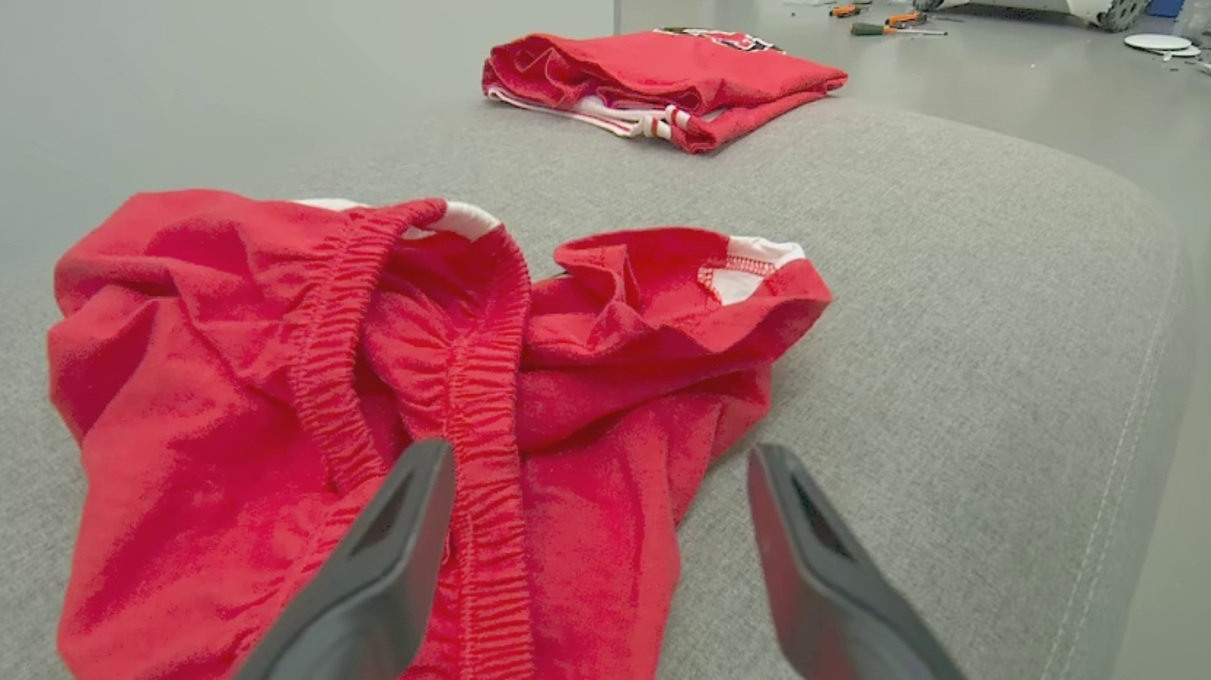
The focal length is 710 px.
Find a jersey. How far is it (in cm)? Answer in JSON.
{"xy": [666, 78], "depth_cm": 43.3}
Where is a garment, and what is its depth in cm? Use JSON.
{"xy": [257, 407], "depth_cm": 17.5}
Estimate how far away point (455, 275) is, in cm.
20.1
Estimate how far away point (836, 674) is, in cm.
7.3
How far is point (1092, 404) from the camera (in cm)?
26.5
